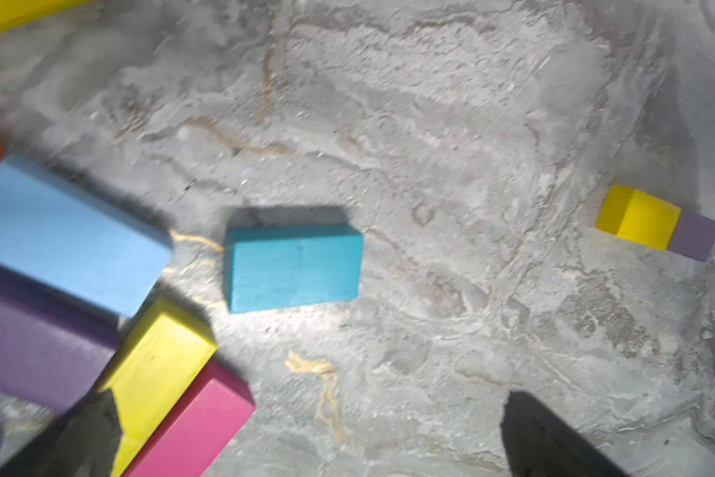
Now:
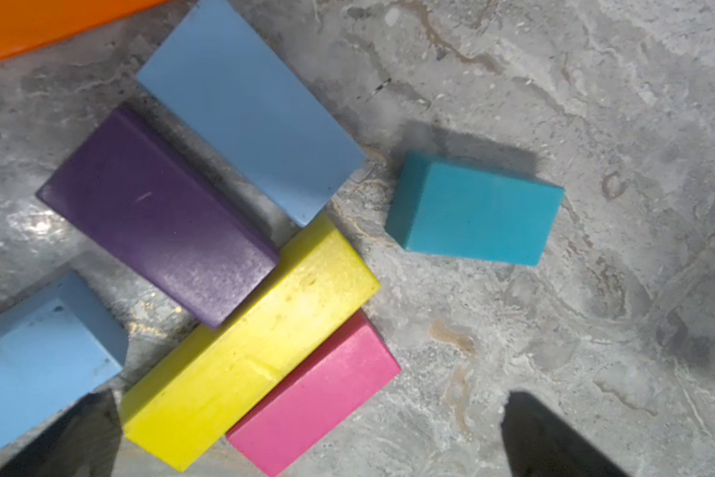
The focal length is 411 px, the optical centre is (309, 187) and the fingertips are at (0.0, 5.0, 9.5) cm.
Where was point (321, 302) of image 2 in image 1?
[166, 370]
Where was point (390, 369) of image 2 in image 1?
[245, 408]
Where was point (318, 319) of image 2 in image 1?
[167, 384]
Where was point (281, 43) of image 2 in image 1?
[87, 175]
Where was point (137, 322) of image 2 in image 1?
[11, 421]
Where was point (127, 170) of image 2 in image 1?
out of view
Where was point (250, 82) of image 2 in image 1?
[52, 221]
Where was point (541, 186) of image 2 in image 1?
[340, 237]
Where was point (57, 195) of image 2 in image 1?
out of view
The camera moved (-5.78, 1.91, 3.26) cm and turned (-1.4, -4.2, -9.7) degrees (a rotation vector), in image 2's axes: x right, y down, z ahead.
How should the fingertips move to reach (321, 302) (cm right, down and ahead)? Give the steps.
In image 1: (166, 370)
Lens distortion: small
With the camera's turn undone = (166, 370) rotated by (1.4, 4.2, 9.7) degrees = (173, 331)
Parallax in x = 173 - 321 = -148 px
Pixels from centre = 173 - 309 = -136 px
Depth = (focal length * move right - pixels from centre * move ahead) / parallax = (411 * (-5.78) - (-136) * 3.26) / (-148) = (-2375.58 - (-443.36)) / (-148) = -1932.22 / (-148) = 13.1 cm
Right of the camera ≈ 0.4 cm
Down from the camera ≈ 3.4 cm
Offset = (right, down, depth) - fingertips = (0.4, 3.4, 13.1) - (0.0, 5.0, 9.5) = (0.4, -1.6, 3.6) cm
Would closing now pinch that exact spot? no
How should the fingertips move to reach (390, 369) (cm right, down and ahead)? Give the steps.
In image 1: (245, 408)
Lens distortion: small
With the camera's turn undone = (245, 408) rotated by (1.4, 4.2, 9.7) degrees = (242, 382)
Parallax in x = 242 - 390 = -148 px
Pixels from centre = 242 - 309 = -67 px
Depth = (focal length * move right - pixels from centre * move ahead) / parallax = (411 * (-5.78) - (-67) * 3.26) / (-148) = (-2375.58 - (-218.42)) / (-148) = -2157.16 / (-148) = 14.6 cm
Right of the camera ≈ 2.9 cm
Down from the camera ≈ 6.1 cm
Offset = (right, down, depth) - fingertips = (2.9, 6.1, 14.6) - (0.0, 5.0, 9.5) = (2.9, 1.1, 5.1) cm
Would closing now pinch that exact spot? no
